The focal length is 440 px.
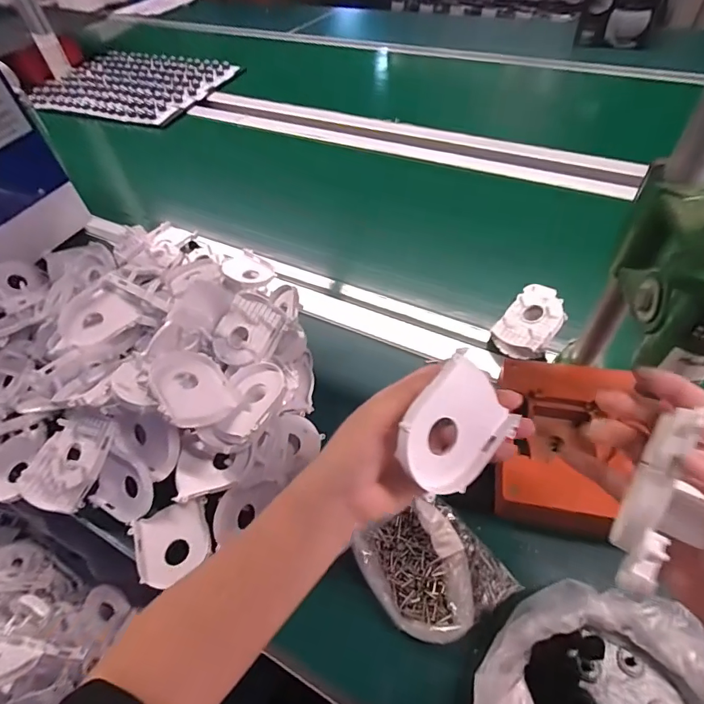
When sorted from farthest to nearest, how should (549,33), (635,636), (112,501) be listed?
(549,33) > (112,501) > (635,636)

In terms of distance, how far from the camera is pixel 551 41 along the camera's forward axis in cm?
188.4

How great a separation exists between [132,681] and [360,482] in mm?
192

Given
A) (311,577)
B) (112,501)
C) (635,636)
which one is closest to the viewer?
(311,577)

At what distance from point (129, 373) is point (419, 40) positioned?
2216 mm

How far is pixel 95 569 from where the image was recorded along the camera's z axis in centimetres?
55.3

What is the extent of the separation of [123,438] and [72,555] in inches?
11.20

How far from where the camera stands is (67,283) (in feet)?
1.898

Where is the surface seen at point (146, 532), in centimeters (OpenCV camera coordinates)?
(-19.9, 17.6, 42.8)

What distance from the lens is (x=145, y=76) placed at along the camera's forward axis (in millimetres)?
1098

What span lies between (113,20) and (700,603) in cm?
189.7

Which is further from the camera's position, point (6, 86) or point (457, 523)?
point (6, 86)

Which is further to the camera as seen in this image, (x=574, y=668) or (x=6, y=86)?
(x=6, y=86)

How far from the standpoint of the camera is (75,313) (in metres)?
0.495

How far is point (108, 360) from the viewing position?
1.604 ft

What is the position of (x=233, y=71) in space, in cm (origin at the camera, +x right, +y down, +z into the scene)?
(-30.0, -70.8, 111.3)

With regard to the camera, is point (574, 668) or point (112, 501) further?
point (112, 501)

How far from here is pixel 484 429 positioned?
287mm

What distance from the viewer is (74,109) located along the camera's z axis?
3.349 ft

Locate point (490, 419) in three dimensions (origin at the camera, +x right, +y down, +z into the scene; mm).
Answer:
(91, 44, 290)

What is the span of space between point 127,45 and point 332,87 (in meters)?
0.730

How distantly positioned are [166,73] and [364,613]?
125.6 centimetres

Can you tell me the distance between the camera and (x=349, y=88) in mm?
1817
